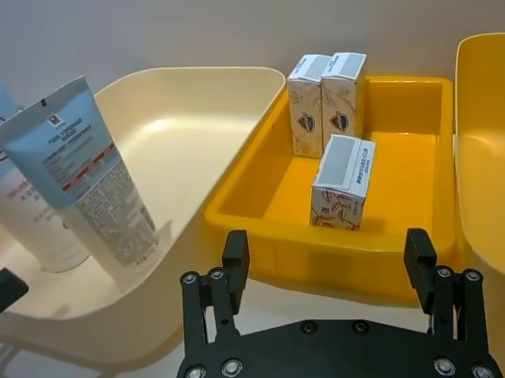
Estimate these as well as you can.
1. Width of the carton near 344,175 please.
1) 3.4 cm 2) 9.3 cm 3) 4.7 cm 4) 6.6 cm
1) 3.4 cm
2. Give me the longest visible dimension of the carton near 344,175.
1) 2.1 cm 2) 3.8 cm 3) 6.7 cm
3) 6.7 cm
3. How far back from the lens is the carton near 344,175?
1) 49.0 cm 2) 25.0 cm 3) 12.8 cm
2) 25.0 cm
